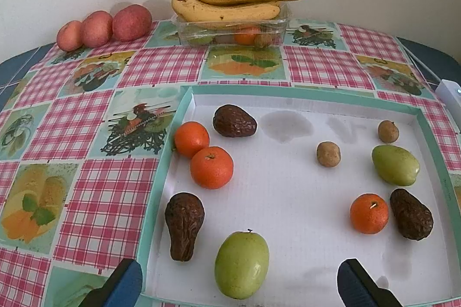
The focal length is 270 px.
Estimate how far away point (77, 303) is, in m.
0.189
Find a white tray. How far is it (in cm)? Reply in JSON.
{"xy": [281, 195], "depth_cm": 24.0}
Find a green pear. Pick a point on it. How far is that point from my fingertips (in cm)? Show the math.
Where the fingertips would meet: at (240, 262), depth ≈ 12.9 cm
Green pear: at (242, 254), depth ≈ 17.9 cm
Forward = object depth - fingertip depth = 17.9 - 12.9 = 5.0 cm
Right of the fingertips ≈ 0.2 cm
Down from the fingertips ≈ 0.8 cm
Distance = sqrt(forward^2 + right^2 + down^2) = sqrt(5.0^2 + 0.2^2 + 0.8^2) = 5.1 cm
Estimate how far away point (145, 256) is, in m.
0.195
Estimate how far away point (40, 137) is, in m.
0.300
